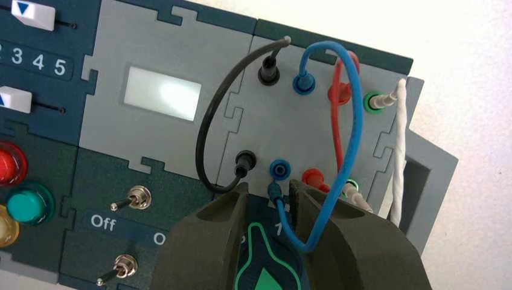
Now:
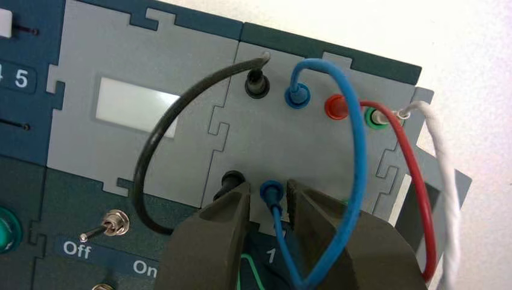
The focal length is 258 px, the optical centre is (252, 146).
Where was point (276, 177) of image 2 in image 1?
[284, 157]
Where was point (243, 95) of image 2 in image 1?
[256, 82]
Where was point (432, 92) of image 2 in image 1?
[423, 81]
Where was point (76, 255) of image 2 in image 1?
[102, 227]
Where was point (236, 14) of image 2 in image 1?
[248, 14]
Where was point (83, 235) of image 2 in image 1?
[113, 205]
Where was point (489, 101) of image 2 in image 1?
[479, 95]
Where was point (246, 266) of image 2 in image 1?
[257, 233]
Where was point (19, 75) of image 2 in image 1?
[58, 64]
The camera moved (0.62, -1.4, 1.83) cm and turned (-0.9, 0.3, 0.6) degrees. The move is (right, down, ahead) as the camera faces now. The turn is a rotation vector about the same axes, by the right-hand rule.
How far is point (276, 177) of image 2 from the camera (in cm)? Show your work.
Match in image 1: (284, 157)
Lens distortion: small
Corrected for the turn = (284, 157) rotated by (0.9, -0.3, -0.6) degrees = (283, 153)
Disparity in y = 153 − 177 = -24 px
Pixels from centre = 153 − 146 = 7 px
Depth = (focal length × move down − pixels from centre × move ahead) ÷ disparity = (258 × (-1.4) − 7 × 1.83) ÷ (-24) = (-361.2 − 12.81) ÷ (-24) = -374.01 ÷ (-24) = 15.6 cm
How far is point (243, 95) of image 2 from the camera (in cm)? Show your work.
Match in image 1: (256, 82)
Lens distortion: small
Corrected for the turn = (256, 82) rotated by (0.9, -0.3, -0.6) degrees = (254, 78)
Disparity in y = 78 − 95 = -17 px
Pixels from centre = 78 − 146 = -68 px
Depth = (focal length × move down − pixels from centre × move ahead) ÷ disparity = (258 × (-1.4) − (-68) × 1.83) ÷ (-17) = (-361.2 − (-124.44)) ÷ (-17) = -236.76 ÷ (-17) = 13.9 cm
